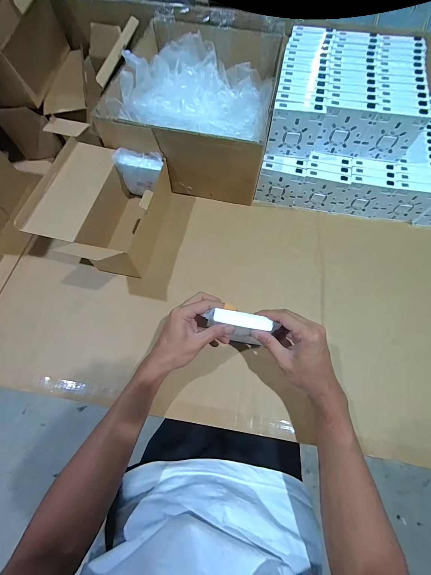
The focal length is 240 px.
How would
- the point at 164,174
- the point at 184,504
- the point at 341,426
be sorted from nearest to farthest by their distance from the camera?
the point at 341,426, the point at 184,504, the point at 164,174

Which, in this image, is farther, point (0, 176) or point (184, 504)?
point (0, 176)

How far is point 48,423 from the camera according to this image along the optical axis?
3.375 feet

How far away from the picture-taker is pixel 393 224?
538 millimetres

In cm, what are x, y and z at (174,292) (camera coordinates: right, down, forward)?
(-7.7, 1.0, 45.8)

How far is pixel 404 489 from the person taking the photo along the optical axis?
97.7cm

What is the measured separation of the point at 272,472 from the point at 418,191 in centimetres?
56.8

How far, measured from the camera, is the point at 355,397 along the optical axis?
39.5cm

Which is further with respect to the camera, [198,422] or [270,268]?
[270,268]

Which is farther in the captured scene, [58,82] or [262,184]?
[58,82]

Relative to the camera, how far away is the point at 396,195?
473 mm

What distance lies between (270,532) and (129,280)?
44.7 centimetres

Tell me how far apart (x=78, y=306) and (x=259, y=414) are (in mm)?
368

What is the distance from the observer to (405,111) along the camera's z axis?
1.332 ft

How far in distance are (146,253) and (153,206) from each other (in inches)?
5.05

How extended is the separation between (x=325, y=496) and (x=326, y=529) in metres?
0.036

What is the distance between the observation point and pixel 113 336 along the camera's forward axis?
0.424 meters

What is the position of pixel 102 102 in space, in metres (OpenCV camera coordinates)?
(-0.205, -0.336, 0.441)

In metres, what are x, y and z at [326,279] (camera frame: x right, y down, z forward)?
(0.219, -0.015, 0.481)

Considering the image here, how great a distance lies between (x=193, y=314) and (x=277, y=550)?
0.331 metres

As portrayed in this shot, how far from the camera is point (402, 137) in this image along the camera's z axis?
0.437 metres

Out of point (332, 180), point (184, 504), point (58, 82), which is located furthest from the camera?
point (58, 82)

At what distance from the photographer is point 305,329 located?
31.5cm
